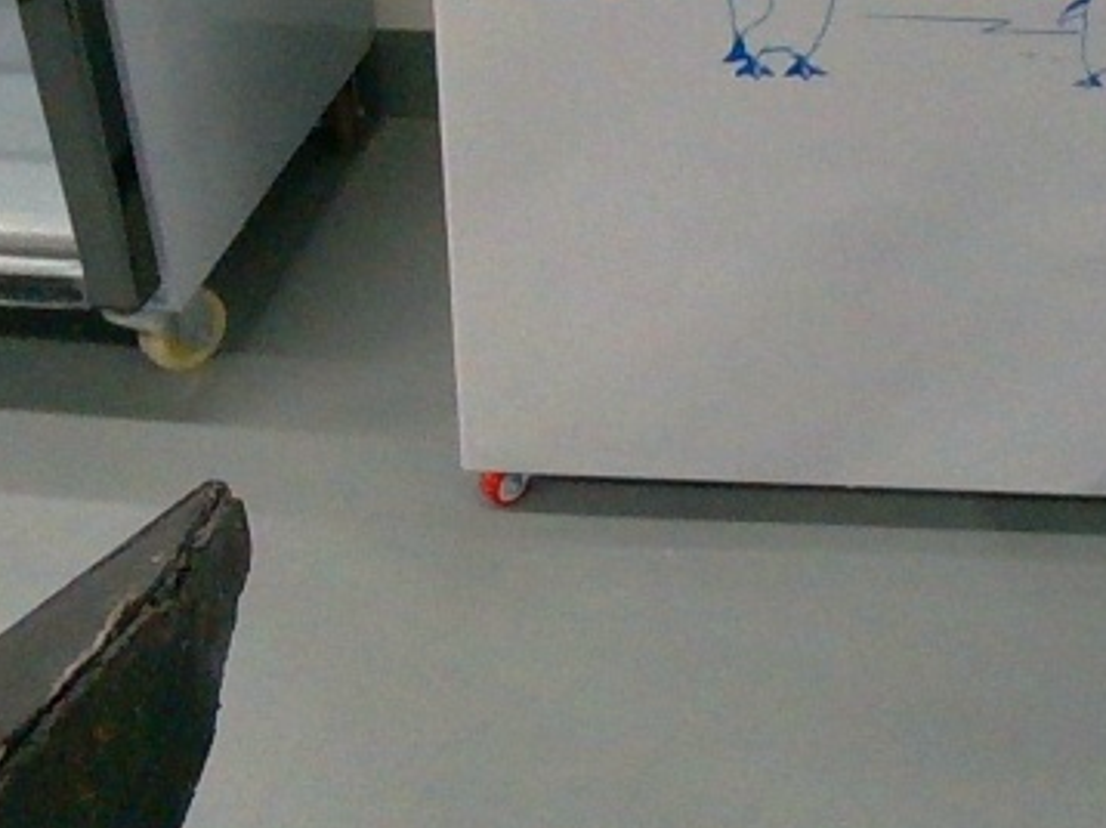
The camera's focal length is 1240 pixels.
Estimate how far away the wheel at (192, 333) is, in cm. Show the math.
True span: about 6.3 cm
Endpoints: (152, 361), (224, 312)
Span in pixels = sqrt((224 - 152)^2 + (361 - 312)^2) = 87 px
Distance from the camera = focal length * true span / span in pixels = 1240 * 6.3 / 87 = 89.8 cm
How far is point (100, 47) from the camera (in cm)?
71.6
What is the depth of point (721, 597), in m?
0.77
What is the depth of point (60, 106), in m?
0.72
